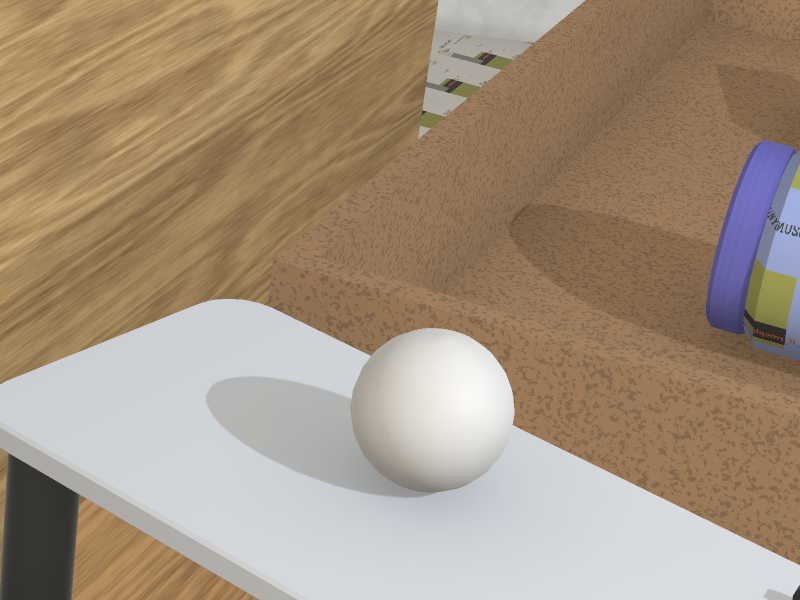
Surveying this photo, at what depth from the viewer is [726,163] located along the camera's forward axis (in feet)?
3.23

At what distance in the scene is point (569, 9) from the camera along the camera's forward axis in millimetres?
3959

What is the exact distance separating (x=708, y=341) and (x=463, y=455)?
0.30 meters

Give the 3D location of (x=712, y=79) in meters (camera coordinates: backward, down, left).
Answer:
(-1.092, -0.116, -0.165)

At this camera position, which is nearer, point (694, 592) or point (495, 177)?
point (694, 592)

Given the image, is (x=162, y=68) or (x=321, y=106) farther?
(x=321, y=106)

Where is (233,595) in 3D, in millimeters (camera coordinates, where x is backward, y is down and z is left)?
(-616, 88, 49)

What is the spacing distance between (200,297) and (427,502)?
628mm

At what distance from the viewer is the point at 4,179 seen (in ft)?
2.97

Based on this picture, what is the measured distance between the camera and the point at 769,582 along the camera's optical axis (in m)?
0.53

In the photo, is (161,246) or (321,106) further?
(321,106)

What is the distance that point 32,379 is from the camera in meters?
0.57

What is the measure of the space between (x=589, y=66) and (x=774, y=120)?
0.493ft

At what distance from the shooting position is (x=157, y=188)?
1061 millimetres

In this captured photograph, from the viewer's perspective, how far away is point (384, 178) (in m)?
0.72

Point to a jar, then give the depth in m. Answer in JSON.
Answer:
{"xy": [761, 254], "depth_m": 0.764}

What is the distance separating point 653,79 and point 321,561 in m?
0.61

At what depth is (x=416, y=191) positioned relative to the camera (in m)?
0.74
